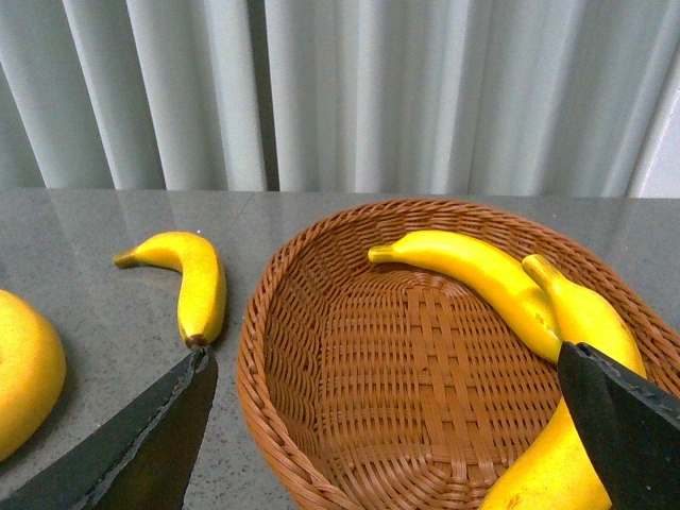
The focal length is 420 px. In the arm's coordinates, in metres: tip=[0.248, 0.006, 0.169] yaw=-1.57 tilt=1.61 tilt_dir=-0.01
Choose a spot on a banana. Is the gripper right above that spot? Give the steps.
Banana: pixel (183, 252)
Going straight down, the gripper lands: below the picture
Gap right in the picture: about -0.161 m
Gap up in the picture: about 0.281 m
Picture right, in the arm's axes = (cos(yaw), sin(yaw)) = (cos(-1.57), sin(-1.57)) = (0.001, -1.000)
Picture up, in the arm's axes = (-sin(yaw), cos(yaw)) = (1.000, 0.001)
Move = gap right * picture right + gap up * picture up = -0.161 * (0.001, -1.000) + 0.281 * (1.000, 0.001) = (0.281, 0.161) m
Target = tip + move = (0.248, 0.006) + (0.281, 0.161) = (0.529, 0.167) m
Length of the move = sqrt(0.281^2 + 0.161^2) = 0.324 m
Lined up (within 0.02 m)? 0.324 >= 0.02, so no
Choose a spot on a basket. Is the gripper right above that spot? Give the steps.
Basket: pixel (390, 393)
Going straight down, the gripper lands: below the picture
Gap right in the picture: about 0.021 m
Gap up in the picture: about 0.129 m
Picture right, in the arm's axes = (cos(yaw), sin(yaw)) = (cos(-1.57), sin(-1.57)) = (0.001, -1.000)
Picture up, in the arm's axes = (-sin(yaw), cos(yaw)) = (1.000, 0.001)
Move = gap right * picture right + gap up * picture up = 0.021 * (0.001, -1.000) + 0.129 * (1.000, 0.001) = (0.129, -0.021) m
Target = tip + move = (0.248, 0.006) + (0.129, -0.021) = (0.377, -0.015) m
Length of the move = sqrt(0.129^2 + (-0.021)^2) = 0.131 m
Lined up (within 0.02 m)? 0.131 >= 0.02, so no
